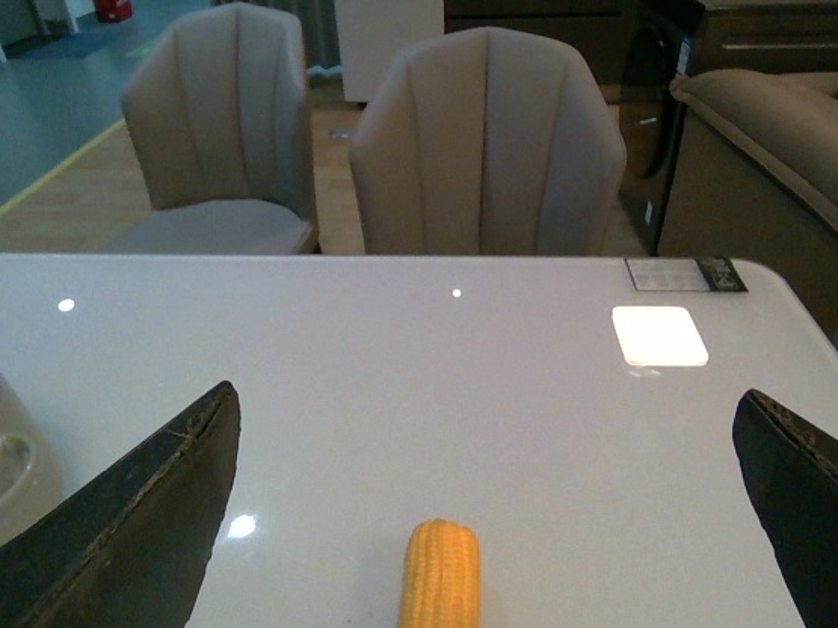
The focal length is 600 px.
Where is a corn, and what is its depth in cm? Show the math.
Pixel: (441, 566)
Edges: (403, 573), (479, 573)
Size in pixels = 479 - 403 = 76 px
Physical size: about 4.8 cm
Distance from the camera = focal length * physical size / size in pixels = 600 * 4.8 / 76 = 37.9 cm
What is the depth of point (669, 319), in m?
0.713
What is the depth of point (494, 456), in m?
0.538
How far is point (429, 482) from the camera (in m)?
0.512
